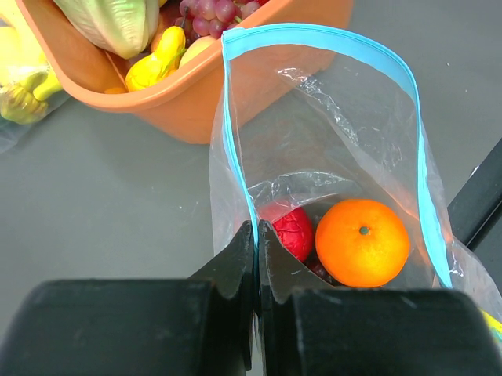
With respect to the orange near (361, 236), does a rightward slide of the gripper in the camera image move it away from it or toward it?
toward it
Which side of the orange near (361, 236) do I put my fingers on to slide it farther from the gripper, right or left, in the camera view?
left
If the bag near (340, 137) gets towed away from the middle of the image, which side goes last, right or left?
left
